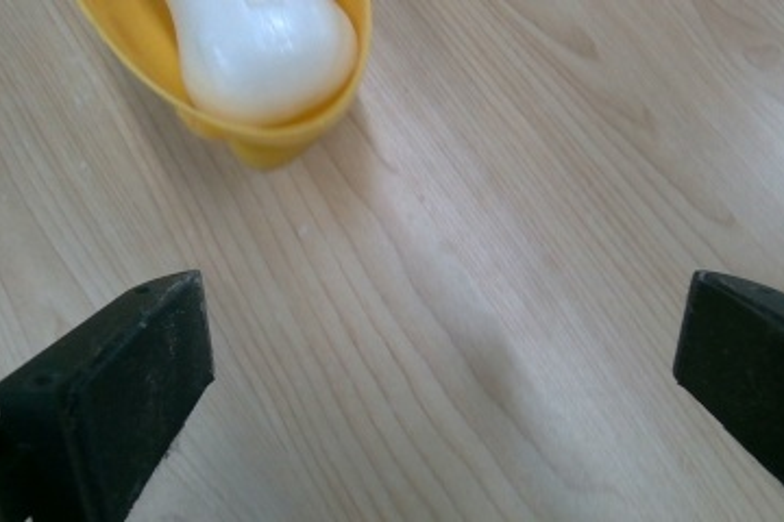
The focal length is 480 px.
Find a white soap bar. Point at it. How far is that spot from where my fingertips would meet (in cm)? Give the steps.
Where the fingertips would meet: at (441, 288), depth ≈ 11.2 cm
White soap bar: at (268, 48), depth ≈ 12.4 cm
Ahead = object depth - fingertip depth = 12.4 - 11.2 = 1.2 cm
Right of the fingertips ≈ -4.4 cm
Down from the fingertips ≈ -6.2 cm
Straight-line distance = √(ahead² + right² + down²) = √(1.2² + (-4.4)² + (-6.2)²) = 7.7 cm
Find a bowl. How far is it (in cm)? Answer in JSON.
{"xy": [133, 25], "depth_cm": 14.2}
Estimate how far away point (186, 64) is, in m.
0.129
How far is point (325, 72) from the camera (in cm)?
12.9
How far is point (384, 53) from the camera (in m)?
0.185
